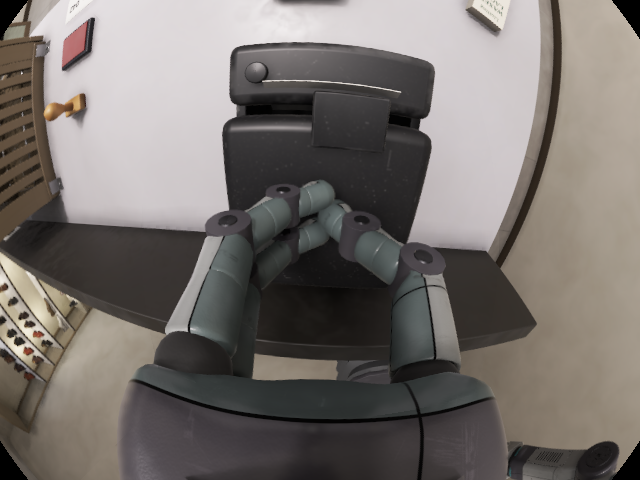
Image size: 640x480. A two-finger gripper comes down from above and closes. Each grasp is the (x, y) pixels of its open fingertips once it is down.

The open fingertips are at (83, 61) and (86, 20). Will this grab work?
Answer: Yes

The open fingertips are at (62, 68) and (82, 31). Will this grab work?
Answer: No

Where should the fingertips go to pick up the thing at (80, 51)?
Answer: [[83, 61], [92, 15]]

